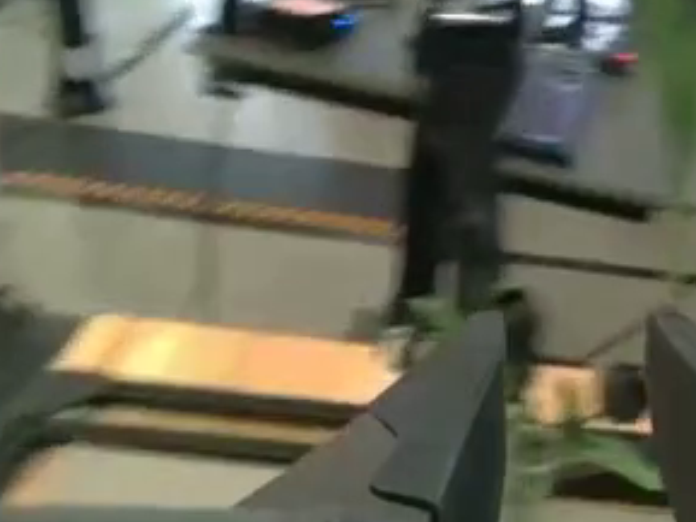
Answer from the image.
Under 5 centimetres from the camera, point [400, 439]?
no

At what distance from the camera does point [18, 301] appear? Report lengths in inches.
~52.5 inches

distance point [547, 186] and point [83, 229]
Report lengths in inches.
~71.0 inches

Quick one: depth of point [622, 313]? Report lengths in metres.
~2.302 metres

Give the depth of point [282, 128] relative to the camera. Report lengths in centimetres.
~319.7 centimetres

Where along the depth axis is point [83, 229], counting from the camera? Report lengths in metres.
~2.531 metres

